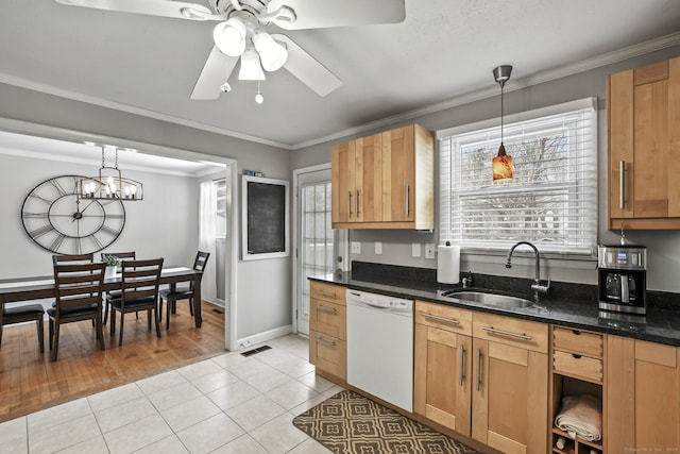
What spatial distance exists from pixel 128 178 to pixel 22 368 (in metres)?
3.45

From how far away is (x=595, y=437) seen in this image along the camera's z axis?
155 centimetres

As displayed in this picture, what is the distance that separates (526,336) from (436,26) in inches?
69.5

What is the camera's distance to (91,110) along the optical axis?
2.61 m

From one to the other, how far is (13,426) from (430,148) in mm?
3758

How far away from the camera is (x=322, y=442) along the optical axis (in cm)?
205

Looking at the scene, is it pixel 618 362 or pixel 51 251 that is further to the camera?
pixel 51 251

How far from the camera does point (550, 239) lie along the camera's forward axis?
7.20ft

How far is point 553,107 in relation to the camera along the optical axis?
2148 mm

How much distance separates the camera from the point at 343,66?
2123 millimetres

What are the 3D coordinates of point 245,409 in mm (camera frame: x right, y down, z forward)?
(-729, 1418, 2428)

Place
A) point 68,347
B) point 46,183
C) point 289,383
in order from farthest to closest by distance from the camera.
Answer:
point 46,183 → point 68,347 → point 289,383

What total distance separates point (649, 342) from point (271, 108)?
297cm

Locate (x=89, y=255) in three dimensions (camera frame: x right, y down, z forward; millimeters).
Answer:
(-3492, 400, 4367)

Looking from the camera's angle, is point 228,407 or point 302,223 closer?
point 228,407

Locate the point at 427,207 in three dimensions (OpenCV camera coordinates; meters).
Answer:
(0.74, -0.16, 2.64)

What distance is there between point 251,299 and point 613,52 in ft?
12.5

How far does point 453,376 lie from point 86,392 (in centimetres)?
299

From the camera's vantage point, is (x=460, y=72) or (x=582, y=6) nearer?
(x=582, y=6)

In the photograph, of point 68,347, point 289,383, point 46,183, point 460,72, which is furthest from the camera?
point 46,183

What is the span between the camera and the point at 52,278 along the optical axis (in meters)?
4.33

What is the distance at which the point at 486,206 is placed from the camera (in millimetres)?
2510

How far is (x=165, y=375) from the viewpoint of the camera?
297 cm
